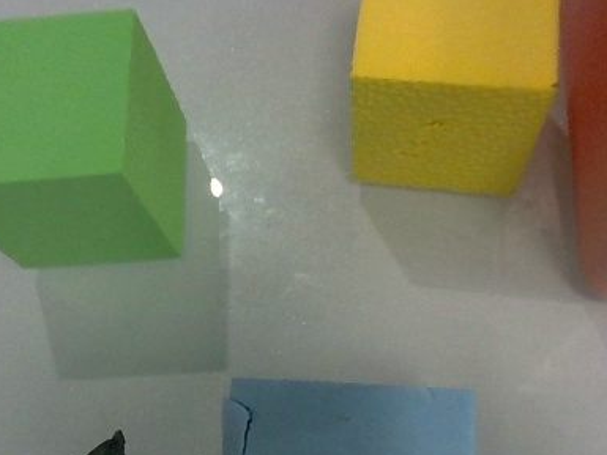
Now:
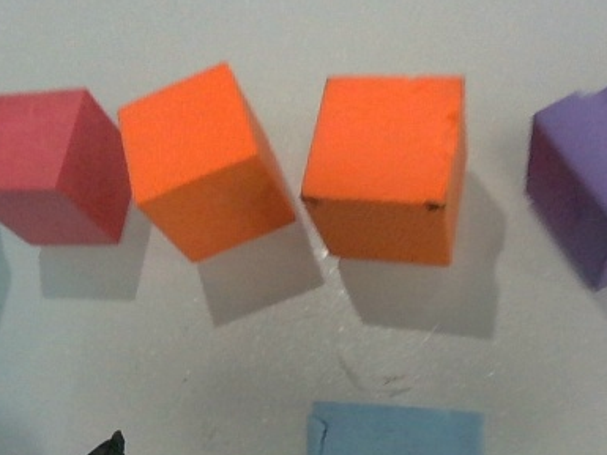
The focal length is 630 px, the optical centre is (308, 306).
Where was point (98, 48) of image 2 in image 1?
out of view
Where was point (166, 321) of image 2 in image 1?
out of view
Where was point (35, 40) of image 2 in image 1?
out of view
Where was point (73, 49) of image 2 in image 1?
out of view
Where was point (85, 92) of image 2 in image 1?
out of view
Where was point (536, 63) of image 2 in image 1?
out of view
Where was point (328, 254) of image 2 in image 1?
out of view
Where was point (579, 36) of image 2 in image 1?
out of view
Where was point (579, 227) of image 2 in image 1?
out of view
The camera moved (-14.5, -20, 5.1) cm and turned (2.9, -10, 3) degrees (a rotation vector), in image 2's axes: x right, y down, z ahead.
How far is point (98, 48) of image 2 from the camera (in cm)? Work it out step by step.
In image 1: out of view, so can't triangulate
Depth ≈ 42.7 cm
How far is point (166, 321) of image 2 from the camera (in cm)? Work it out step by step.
In image 1: out of view, so can't triangulate
Depth ≈ 33.1 cm
